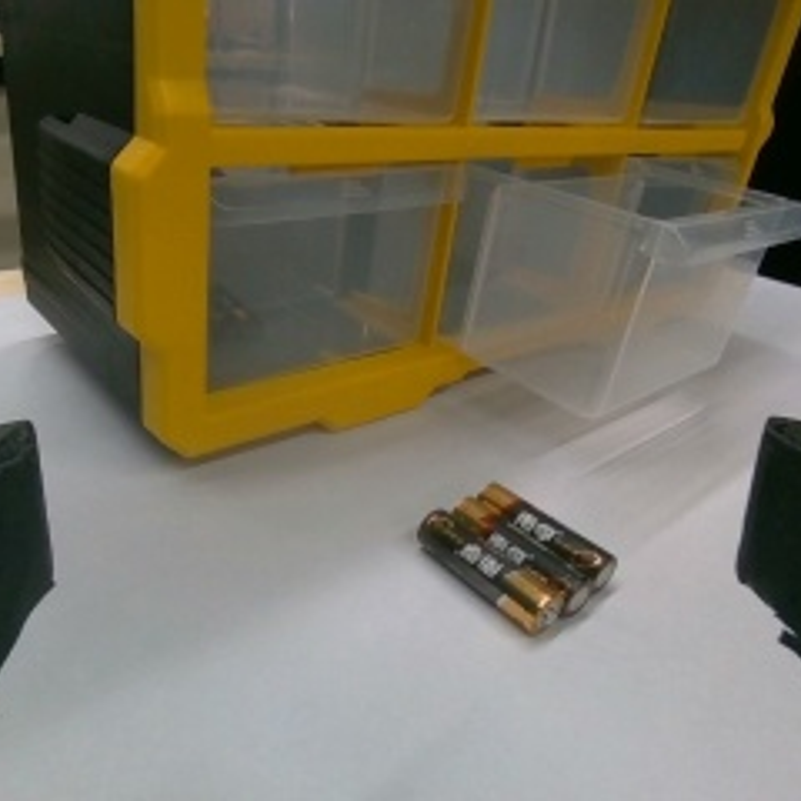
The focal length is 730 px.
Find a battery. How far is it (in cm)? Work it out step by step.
Location: (505, 582)
Endpoints: (424, 518), (553, 619)
Size in the image = √((553 − 424)² + (619 − 518)²) = 164 px
True size ≈ 5.1 cm
Depth = focal length × true size / size in the image = 730 × 5.1 / 164 = 22.7 cm
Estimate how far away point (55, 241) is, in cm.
29.3
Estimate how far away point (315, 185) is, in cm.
25.2
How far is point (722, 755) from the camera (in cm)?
18.2
